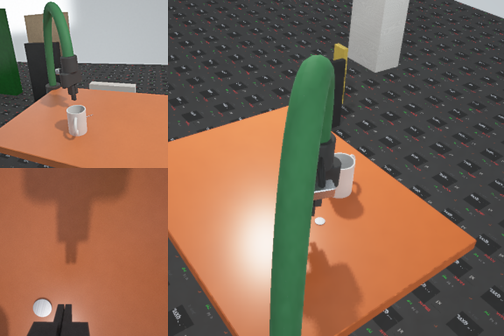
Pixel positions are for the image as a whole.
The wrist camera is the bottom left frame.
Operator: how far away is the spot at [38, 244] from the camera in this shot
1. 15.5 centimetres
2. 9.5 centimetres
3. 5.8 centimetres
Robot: 1
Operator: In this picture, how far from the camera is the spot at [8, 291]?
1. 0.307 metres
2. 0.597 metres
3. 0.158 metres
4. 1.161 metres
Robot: 3
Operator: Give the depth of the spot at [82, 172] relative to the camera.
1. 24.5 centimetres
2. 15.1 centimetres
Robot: 2
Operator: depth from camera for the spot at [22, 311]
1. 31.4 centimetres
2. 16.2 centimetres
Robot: 2
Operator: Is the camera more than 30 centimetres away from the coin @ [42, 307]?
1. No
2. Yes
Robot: 1
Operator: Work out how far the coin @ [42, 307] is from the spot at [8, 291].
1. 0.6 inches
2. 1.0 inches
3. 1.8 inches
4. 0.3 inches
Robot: 3
